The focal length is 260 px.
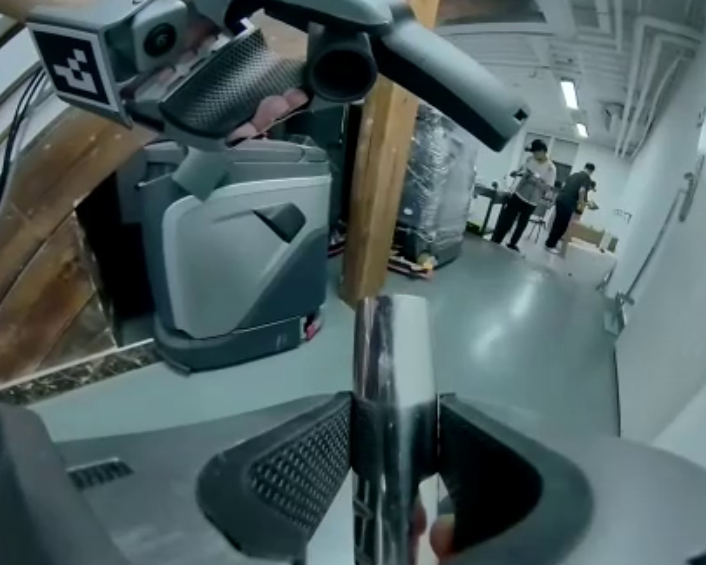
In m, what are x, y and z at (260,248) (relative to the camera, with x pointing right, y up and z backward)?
(-0.279, 0.099, -0.778)

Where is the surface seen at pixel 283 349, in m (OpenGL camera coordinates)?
(-0.280, -0.268, -1.046)

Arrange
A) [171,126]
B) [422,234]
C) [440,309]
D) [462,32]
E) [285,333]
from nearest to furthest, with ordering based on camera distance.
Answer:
1. [171,126]
2. [285,333]
3. [440,309]
4. [422,234]
5. [462,32]

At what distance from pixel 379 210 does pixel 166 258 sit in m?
0.79

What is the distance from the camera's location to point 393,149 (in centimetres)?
94.8

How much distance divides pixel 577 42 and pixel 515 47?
39.58 inches

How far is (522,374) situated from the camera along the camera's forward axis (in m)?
0.99

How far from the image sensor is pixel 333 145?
1.38m

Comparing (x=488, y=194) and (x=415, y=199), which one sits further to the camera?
(x=488, y=194)

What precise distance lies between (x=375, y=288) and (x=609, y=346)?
1.48 metres

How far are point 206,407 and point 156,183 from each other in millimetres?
676

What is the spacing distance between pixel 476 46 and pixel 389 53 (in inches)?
164.45

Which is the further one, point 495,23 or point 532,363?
point 495,23

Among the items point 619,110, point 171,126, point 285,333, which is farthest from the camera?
point 619,110

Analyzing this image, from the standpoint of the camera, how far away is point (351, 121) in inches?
52.45

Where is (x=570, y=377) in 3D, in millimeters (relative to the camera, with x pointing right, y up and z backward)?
(989, -472, -941)

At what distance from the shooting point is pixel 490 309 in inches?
58.44

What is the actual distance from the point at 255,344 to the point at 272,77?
927 millimetres

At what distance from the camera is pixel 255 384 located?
899 mm

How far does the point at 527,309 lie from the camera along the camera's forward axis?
59.64 inches

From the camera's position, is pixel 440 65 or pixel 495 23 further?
pixel 495 23

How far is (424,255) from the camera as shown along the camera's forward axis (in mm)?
1711

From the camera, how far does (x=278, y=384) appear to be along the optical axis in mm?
914
